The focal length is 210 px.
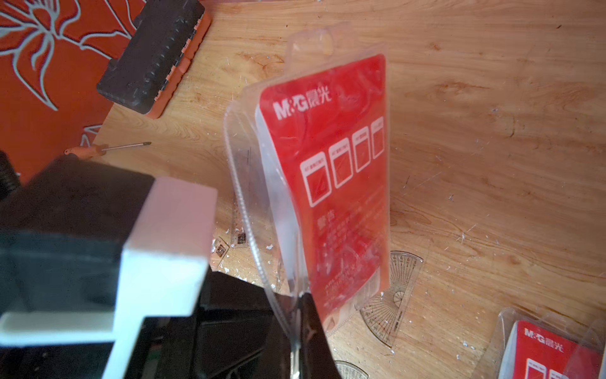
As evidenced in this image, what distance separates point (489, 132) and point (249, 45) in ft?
1.46

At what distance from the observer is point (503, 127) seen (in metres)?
0.26

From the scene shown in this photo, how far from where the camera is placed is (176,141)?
1.467ft

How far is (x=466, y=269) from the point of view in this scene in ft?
0.77

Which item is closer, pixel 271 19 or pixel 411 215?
pixel 411 215

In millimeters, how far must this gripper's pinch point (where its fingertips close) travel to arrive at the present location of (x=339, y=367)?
220

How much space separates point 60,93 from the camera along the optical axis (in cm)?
51.5

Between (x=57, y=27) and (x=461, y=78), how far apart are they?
0.83 meters

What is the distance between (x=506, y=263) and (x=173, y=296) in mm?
311

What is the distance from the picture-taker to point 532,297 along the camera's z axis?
0.21m

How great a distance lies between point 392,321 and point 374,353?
1.56 inches

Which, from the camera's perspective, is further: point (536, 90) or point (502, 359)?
point (536, 90)

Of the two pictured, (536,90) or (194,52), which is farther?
(194,52)

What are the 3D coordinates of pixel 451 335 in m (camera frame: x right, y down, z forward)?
(0.165, 0.149, 0.225)

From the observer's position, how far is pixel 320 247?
0.10 m

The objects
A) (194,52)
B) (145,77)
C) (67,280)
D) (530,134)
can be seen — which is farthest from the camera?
(194,52)

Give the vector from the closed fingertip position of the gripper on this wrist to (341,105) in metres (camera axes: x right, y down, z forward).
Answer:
(0.020, -0.084, 0.001)

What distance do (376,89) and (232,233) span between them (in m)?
0.30

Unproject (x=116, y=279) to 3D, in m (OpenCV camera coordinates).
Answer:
(-0.048, 0.024, 0.057)

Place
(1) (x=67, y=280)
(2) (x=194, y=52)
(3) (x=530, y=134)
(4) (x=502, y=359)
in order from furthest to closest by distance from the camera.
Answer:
(2) (x=194, y=52)
(3) (x=530, y=134)
(4) (x=502, y=359)
(1) (x=67, y=280)

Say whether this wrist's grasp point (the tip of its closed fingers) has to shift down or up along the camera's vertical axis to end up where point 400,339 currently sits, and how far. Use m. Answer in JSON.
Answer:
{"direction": "down", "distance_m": 0.111}

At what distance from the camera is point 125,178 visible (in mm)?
71

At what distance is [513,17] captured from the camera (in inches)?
11.43

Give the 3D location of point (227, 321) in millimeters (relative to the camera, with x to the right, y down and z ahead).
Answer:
(-37, 68, 113)

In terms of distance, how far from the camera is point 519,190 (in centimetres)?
23.8

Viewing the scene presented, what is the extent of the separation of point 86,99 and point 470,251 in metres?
0.86

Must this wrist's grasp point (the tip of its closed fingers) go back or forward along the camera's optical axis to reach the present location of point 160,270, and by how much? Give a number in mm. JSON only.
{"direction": "back", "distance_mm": 38}
